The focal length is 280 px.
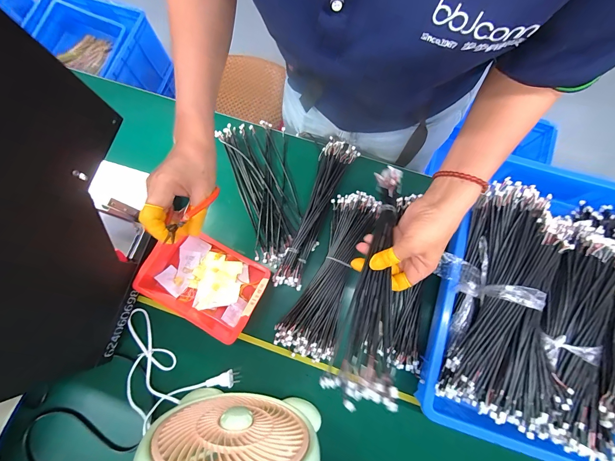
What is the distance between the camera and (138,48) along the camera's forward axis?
1033mm

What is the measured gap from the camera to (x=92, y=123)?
1.052 ft

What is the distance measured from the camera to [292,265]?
493 mm

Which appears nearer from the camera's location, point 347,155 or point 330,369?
point 330,369

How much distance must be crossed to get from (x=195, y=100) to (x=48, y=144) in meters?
0.16

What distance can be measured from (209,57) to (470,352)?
510 mm

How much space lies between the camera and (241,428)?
1.097 feet

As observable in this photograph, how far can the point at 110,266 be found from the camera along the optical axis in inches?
17.02

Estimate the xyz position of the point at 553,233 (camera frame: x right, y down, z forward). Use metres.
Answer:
(0.360, 0.005, 0.406)

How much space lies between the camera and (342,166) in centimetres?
52.8

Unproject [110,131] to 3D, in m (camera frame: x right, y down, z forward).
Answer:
(-0.238, -0.121, 0.337)

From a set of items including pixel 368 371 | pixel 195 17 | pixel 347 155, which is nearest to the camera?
pixel 368 371

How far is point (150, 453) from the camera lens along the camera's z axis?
0.976 ft

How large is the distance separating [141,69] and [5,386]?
3.717 feet

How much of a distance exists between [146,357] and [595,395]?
0.66 m

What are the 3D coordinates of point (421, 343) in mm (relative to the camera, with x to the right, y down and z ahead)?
(196, 194, 476)

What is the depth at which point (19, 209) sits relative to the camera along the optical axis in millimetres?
292

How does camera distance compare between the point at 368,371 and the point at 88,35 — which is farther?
the point at 88,35

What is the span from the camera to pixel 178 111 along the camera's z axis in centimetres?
32.7

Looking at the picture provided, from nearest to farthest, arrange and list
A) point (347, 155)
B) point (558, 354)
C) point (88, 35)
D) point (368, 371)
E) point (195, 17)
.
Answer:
1. point (368, 371)
2. point (195, 17)
3. point (558, 354)
4. point (347, 155)
5. point (88, 35)

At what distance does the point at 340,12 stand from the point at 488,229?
369 millimetres

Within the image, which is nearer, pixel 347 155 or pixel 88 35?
pixel 347 155

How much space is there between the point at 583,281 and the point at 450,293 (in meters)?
0.19
